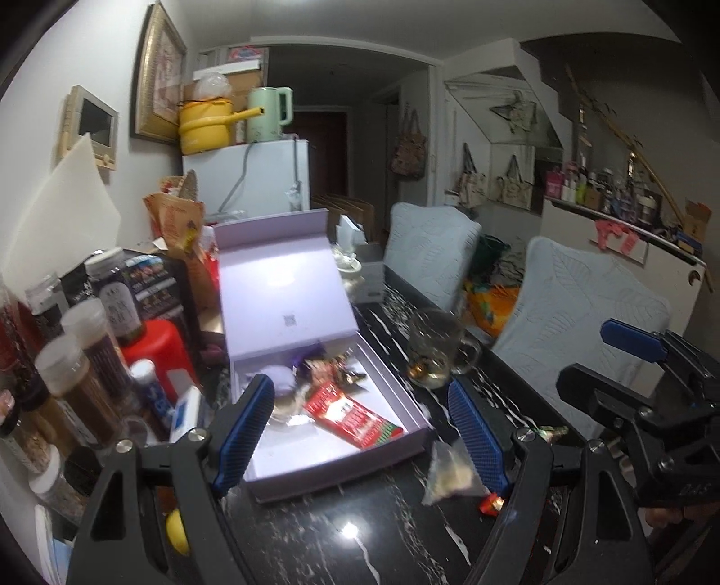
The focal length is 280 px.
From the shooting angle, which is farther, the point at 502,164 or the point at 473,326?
the point at 502,164

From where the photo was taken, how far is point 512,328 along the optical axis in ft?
2.217

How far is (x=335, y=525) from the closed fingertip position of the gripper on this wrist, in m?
0.234

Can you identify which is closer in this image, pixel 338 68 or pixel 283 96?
pixel 283 96

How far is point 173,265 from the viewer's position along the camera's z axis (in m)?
0.375

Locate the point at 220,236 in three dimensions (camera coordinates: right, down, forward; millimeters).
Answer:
(-261, -128, 465)

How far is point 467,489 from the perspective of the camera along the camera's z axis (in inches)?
10.14

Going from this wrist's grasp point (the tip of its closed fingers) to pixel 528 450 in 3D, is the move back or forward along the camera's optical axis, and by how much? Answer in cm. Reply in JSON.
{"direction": "back", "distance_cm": 6.7}

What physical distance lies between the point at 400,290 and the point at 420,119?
1979 mm

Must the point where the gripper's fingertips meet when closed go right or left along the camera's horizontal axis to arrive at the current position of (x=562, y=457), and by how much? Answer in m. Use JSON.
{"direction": "right", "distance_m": 0.064}

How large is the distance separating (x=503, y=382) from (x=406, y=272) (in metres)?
0.601

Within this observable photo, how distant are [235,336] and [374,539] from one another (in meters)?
0.358

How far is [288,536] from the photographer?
0.215m

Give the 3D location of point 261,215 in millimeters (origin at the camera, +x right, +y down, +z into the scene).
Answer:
(-390, -356, 1026)

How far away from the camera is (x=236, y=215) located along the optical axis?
60.6cm

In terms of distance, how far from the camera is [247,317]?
43.8 cm

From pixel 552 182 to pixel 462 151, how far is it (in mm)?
811

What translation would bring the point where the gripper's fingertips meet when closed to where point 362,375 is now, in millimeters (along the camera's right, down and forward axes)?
(6, 75, 290)

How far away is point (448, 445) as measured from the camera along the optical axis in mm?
326

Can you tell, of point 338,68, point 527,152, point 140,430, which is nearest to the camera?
point 140,430

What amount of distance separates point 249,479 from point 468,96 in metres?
2.578

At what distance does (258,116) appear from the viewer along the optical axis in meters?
0.857

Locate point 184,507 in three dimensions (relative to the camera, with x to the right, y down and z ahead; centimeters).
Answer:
(-4.2, 4.9, 4.3)

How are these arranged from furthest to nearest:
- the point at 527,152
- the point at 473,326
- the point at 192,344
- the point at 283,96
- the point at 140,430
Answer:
the point at 527,152 > the point at 473,326 > the point at 283,96 > the point at 192,344 > the point at 140,430

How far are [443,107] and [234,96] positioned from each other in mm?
1555

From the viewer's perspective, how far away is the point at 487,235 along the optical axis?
2.268 metres
